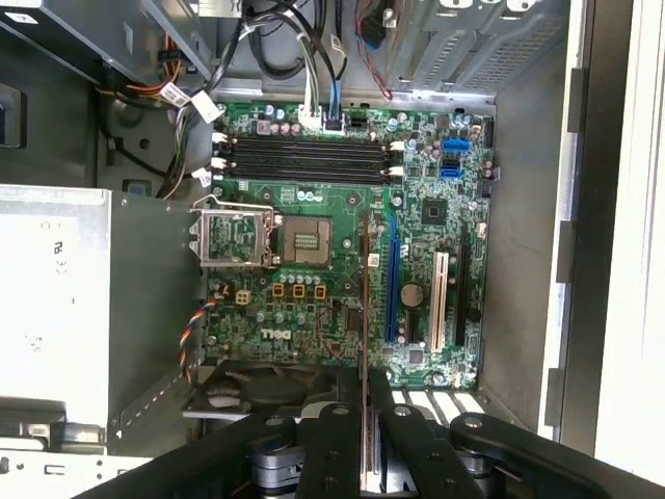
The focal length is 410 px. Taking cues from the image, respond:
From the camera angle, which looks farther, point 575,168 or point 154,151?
point 154,151

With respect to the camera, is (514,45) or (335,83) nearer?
(514,45)

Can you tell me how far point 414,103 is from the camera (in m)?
0.356

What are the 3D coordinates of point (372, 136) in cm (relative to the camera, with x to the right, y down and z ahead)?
(3.3, -9.8, 34.3)

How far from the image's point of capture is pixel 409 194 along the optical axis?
0.357 meters

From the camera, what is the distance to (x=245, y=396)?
0.824ft

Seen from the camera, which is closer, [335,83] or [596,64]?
[596,64]

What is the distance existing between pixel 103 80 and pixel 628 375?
1.318 ft

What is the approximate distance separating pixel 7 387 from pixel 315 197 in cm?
24.5

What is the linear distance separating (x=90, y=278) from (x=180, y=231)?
102 mm

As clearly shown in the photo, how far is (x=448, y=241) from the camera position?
14.03 inches

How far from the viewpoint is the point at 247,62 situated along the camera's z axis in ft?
1.194

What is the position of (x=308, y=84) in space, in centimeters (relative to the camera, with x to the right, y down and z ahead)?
(-1.9, -12.8, 30.9)

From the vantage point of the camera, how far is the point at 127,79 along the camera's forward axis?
313mm

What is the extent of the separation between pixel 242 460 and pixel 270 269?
26.8 cm

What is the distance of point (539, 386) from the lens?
0.218 meters

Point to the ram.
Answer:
(365, 343)

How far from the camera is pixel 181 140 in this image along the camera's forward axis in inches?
13.73
